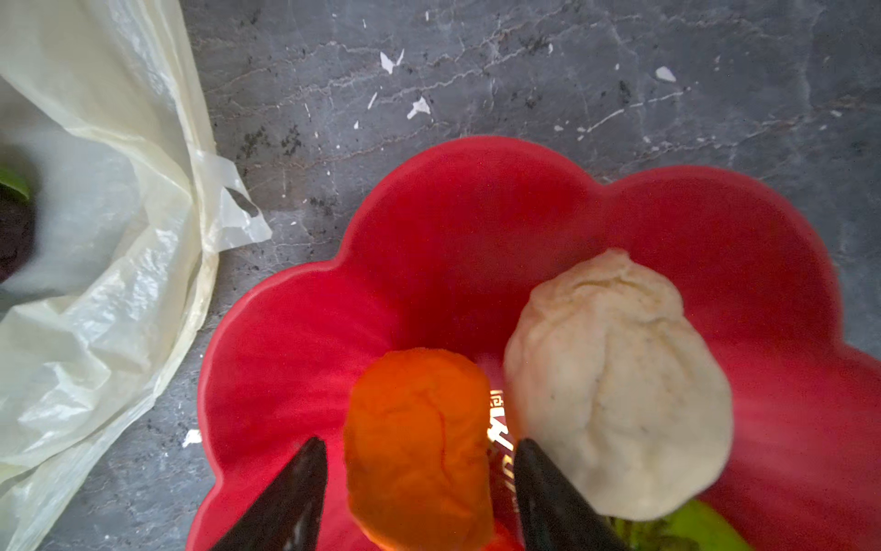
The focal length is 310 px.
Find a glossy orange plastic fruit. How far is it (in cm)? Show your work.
Position in the image: (419, 430)
Endpoints: (343, 452), (489, 448)
Size in pixels = sqrt((489 - 343)^2 + (452 - 448)^2) = 146 px
Real size ≈ 4.6 cm
Distance from the camera = focal length * real size / size in pixels = 310 * 4.6 / 146 = 9.8 cm
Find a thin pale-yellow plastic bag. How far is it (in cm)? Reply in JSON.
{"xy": [95, 239], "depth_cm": 16.0}
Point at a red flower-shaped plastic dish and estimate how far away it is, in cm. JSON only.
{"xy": [295, 343], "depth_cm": 12.1}
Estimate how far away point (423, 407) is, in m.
0.10
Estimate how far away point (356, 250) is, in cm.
10.3
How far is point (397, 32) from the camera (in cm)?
14.5
